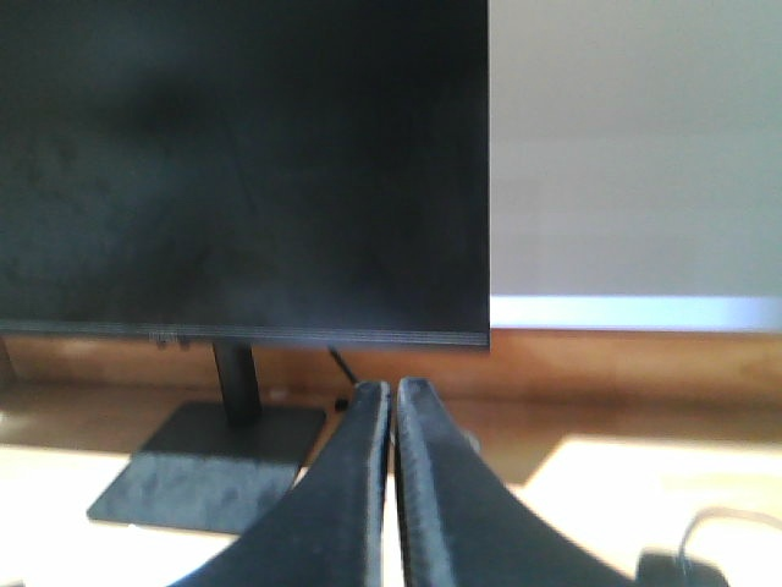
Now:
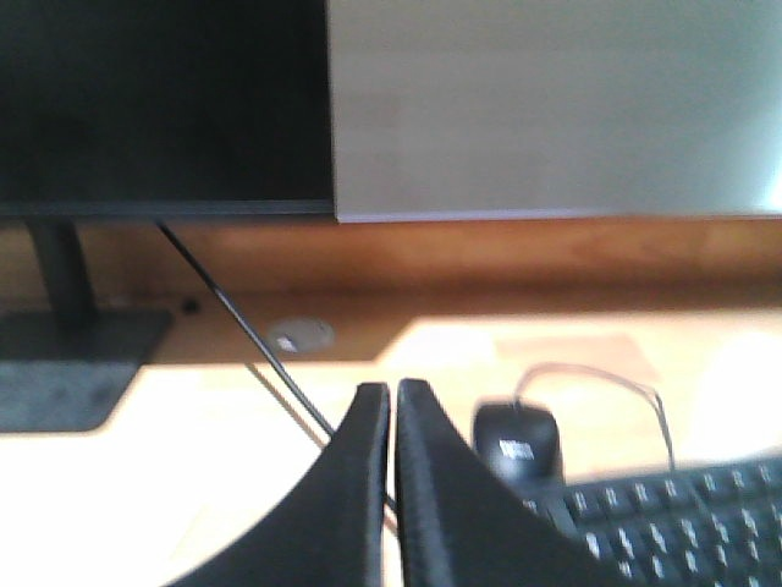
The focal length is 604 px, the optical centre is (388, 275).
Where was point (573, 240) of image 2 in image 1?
[744, 359]
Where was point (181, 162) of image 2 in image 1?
[348, 295]
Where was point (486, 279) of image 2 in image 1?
[643, 394]
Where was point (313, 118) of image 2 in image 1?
[471, 259]
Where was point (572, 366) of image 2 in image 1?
[746, 512]
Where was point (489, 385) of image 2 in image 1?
[650, 528]
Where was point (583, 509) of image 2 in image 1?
out of view
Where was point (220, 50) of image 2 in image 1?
[389, 200]
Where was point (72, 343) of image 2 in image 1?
[240, 438]
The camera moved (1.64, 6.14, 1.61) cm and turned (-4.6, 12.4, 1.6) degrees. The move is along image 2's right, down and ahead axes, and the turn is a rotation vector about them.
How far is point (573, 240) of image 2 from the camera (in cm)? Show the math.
Same point in image 1: (744, 359)
Lens distortion: small
Corrected for the turn = (744, 359) rotated by (4.6, -12.4, -1.6) degrees = (585, 297)
Shift in y = 297 − 240 = 57 px
Pixels from centre = 297 − 275 = 22 px
Depth = (focal length × move down − pixels from centre × move ahead) ÷ shift = (604 × 6.14 − 22 × 1.61) ÷ 57 = (3708.56 − 35.42) ÷ 57 = 3673.14 ÷ 57 = 64.4 cm
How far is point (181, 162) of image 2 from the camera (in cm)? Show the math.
Same point in image 1: (348, 295)
Lens distortion: small
Corrected for the turn = (348, 295) rotated by (4.6, -12.4, -1.6) degrees = (212, 249)
Shift in y = 249 − 162 = 87 px
Pixels from centre = 249 − 275 = -26 px
Depth = (focal length × move down − pixels from centre × move ahead) ÷ shift = (604 × 6.14 − (-26) × 1.61) ÷ 87 = (3708.56 − (-41.86)) ÷ 87 = 3750.42 ÷ 87 = 43.1 cm
